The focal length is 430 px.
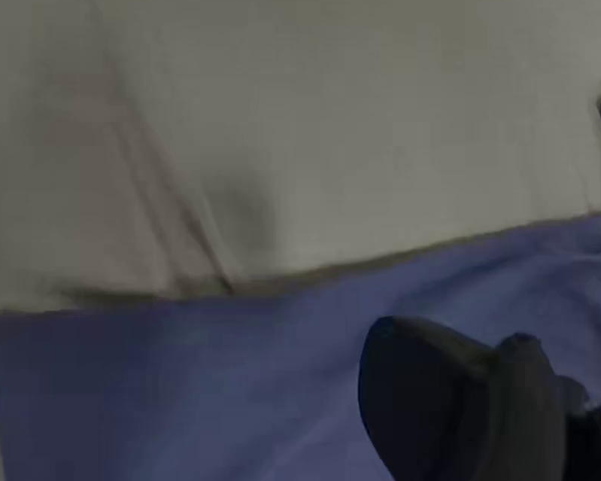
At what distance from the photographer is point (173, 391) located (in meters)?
0.159

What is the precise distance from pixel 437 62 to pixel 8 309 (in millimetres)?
280

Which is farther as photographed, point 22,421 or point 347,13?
point 347,13

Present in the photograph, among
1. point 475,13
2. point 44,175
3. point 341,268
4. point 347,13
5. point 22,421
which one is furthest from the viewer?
point 475,13

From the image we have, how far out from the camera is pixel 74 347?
148mm

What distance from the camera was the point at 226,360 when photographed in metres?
0.169

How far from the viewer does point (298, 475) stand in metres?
0.172

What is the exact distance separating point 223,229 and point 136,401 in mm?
80

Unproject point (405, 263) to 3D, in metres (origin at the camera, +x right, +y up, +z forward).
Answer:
(0.052, -0.013, 0.214)

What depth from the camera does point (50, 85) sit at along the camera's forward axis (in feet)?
0.540

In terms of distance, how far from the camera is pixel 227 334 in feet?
0.562

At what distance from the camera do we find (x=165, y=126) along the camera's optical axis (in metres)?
0.183

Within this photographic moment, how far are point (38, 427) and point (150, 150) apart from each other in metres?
0.128

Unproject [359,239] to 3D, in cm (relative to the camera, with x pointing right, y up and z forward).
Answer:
(2.8, 0.0, 20.9)

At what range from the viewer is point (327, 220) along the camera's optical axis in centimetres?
20.4

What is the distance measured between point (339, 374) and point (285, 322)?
0.035 meters

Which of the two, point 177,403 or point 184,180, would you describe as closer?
point 177,403

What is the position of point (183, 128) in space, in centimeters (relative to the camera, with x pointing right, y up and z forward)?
(-5.3, 5.1, 18.6)

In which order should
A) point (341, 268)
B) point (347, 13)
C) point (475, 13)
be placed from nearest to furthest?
point (341, 268)
point (347, 13)
point (475, 13)

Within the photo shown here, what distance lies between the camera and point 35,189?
15.4cm

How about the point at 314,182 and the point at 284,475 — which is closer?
the point at 284,475

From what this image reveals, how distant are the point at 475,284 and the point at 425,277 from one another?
0.108 feet

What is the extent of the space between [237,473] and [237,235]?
0.330 feet
